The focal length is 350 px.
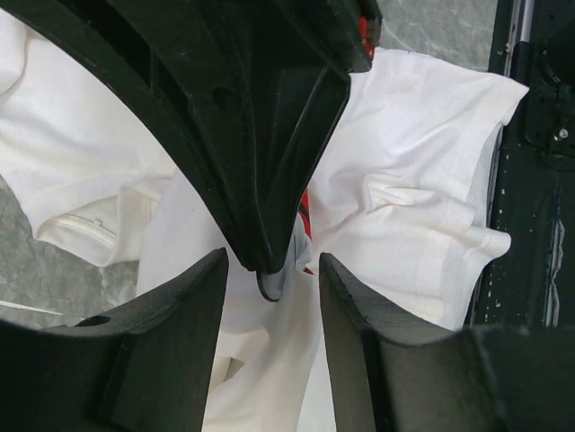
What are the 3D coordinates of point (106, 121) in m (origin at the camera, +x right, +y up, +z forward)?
(-0.148, 0.080, 0.286)

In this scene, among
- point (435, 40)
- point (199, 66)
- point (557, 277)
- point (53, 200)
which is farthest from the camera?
point (435, 40)

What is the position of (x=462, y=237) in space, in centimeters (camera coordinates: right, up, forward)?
(16.0, -1.7, 31.8)

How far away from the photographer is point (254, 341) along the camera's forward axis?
0.19 m

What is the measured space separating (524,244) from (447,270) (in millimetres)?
88

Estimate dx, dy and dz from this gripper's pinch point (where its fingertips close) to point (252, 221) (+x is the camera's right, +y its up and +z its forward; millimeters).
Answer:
(-6, 16, -30)

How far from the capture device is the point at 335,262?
0.13 metres

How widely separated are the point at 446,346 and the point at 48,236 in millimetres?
317

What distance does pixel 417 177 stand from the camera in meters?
0.33

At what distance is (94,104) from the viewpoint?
0.938ft

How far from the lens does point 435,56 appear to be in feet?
1.19

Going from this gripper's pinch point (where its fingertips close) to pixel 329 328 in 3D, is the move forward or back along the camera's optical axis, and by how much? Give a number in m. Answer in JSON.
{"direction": "back", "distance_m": 0.037}

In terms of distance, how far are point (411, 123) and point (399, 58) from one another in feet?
0.20

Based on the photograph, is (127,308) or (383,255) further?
(383,255)

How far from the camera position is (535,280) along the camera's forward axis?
0.34 metres

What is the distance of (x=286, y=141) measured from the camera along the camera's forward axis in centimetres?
11.8

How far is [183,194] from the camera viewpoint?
0.21 metres

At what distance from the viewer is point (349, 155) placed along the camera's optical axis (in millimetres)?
328

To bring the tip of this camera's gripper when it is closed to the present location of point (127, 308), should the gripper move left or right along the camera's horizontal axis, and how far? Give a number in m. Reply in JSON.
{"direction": "left", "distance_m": 0.033}

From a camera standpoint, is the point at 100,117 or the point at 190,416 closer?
the point at 190,416

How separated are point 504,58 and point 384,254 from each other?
259mm

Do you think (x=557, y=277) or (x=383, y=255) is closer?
(x=383, y=255)

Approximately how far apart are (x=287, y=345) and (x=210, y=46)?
15.8cm

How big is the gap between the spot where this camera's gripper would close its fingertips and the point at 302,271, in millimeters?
27

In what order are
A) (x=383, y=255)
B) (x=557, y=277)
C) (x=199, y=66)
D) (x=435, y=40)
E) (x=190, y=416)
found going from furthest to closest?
1. (x=435, y=40)
2. (x=557, y=277)
3. (x=383, y=255)
4. (x=190, y=416)
5. (x=199, y=66)

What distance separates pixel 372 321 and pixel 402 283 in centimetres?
26.0

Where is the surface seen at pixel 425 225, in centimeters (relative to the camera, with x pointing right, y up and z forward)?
(12.6, -0.7, 31.9)
